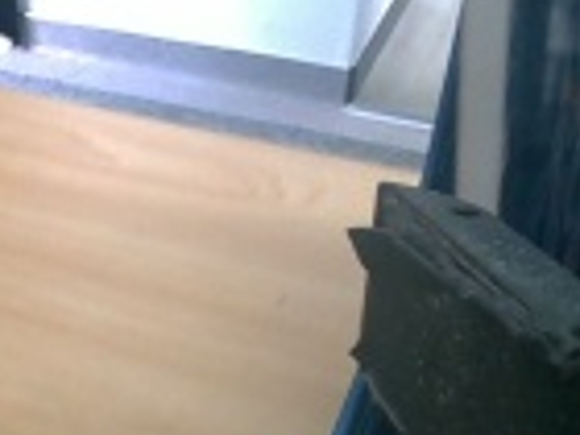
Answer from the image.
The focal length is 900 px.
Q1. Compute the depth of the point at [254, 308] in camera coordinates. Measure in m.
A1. 0.353 metres

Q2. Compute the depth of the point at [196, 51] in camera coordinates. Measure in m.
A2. 1.895 metres

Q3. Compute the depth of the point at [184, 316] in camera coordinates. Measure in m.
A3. 0.344 metres

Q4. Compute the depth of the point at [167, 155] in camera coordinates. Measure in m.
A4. 0.442 metres

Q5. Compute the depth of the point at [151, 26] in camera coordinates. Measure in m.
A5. 1.919 metres

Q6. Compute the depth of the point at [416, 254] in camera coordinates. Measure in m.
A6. 0.093 metres

